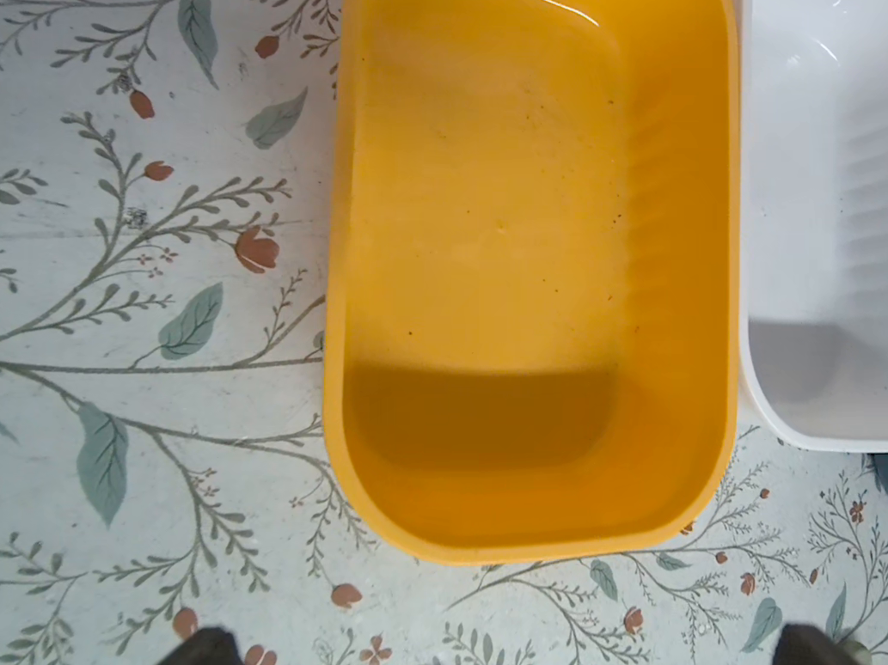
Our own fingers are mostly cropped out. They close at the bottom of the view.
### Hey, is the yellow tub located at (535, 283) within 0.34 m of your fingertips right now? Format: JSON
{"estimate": true}

